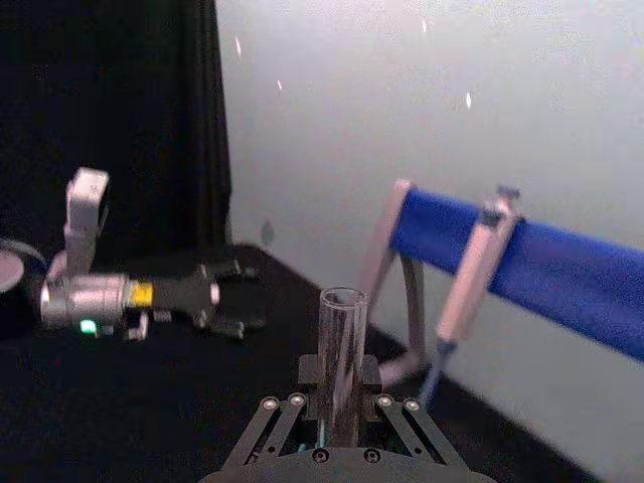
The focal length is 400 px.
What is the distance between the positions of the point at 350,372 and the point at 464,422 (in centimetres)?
40.4

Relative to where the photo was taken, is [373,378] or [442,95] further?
[442,95]

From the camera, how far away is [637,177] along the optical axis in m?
0.34

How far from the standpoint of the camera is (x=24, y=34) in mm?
753

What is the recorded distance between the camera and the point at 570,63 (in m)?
0.37

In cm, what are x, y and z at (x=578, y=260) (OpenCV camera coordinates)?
(19.1, 1.4, 29.0)

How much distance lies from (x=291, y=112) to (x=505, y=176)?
0.45 m

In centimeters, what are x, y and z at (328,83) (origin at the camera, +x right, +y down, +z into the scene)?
(1.5, -26.6, 66.2)

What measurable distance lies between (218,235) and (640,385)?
0.93 m

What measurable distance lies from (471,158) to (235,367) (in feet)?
1.34

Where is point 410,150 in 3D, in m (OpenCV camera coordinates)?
(0.125, -0.126, 0.547)

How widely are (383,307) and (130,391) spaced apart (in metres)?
0.38

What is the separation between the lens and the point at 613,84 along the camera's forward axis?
0.35 metres

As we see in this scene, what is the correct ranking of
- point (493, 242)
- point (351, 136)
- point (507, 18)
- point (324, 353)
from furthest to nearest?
point (351, 136) → point (507, 18) → point (493, 242) → point (324, 353)

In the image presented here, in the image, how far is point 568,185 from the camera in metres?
0.39

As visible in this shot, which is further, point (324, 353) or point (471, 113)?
point (471, 113)

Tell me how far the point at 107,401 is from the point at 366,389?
17.38 inches

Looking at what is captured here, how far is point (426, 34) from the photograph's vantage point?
1.625 feet

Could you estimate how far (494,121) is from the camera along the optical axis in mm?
442

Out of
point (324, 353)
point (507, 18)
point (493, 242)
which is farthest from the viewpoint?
point (507, 18)

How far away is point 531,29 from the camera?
1.295ft

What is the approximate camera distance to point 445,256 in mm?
379

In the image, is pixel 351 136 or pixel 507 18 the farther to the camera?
pixel 351 136
